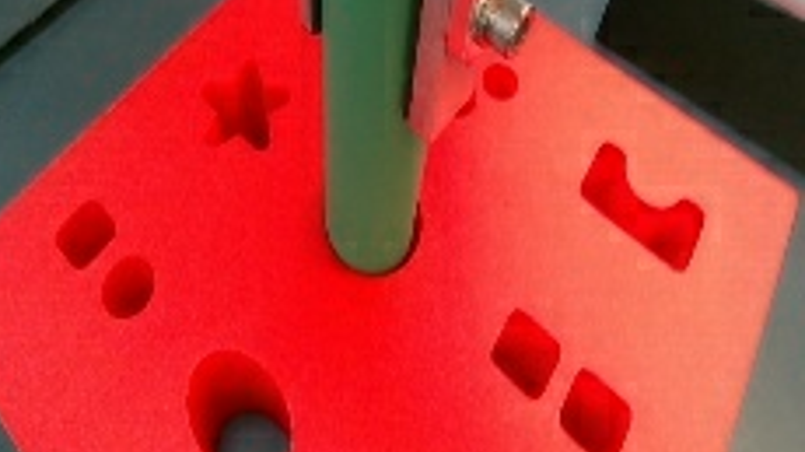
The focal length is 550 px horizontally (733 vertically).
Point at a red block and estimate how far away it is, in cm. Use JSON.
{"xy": [540, 404], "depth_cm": 17.0}
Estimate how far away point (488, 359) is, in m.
0.176
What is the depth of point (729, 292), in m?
0.187
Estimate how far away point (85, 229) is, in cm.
20.7
